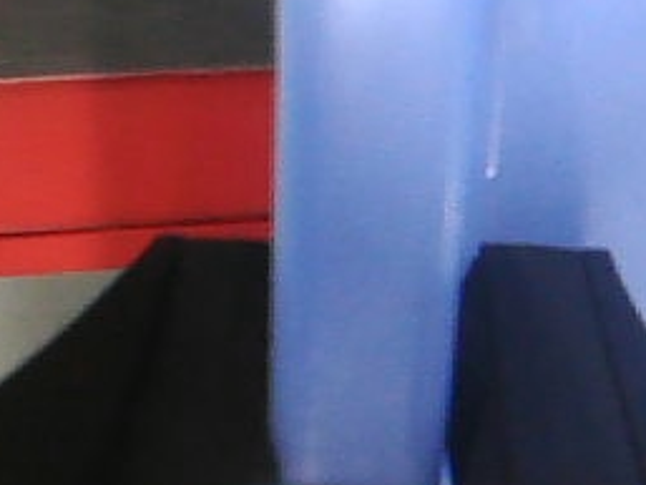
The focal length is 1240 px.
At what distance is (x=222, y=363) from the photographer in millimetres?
95

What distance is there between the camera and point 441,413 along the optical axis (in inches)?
3.99

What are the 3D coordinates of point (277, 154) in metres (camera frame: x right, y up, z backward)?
(-0.004, 0.007, -0.099)

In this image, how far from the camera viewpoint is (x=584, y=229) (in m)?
0.12

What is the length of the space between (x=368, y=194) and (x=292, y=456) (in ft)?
0.07

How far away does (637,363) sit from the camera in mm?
95

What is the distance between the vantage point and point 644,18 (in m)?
0.11

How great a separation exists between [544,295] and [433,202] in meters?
0.01

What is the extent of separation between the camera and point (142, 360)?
0.303 feet

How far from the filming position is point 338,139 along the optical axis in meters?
0.10

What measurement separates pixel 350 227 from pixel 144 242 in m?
0.16

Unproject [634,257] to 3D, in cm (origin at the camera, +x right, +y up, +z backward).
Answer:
(3.0, -0.1, -12.1)

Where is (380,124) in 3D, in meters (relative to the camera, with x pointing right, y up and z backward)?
(0.004, 0.009, -0.095)

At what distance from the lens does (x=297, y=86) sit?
9.5 cm

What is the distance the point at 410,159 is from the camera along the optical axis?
0.10 meters
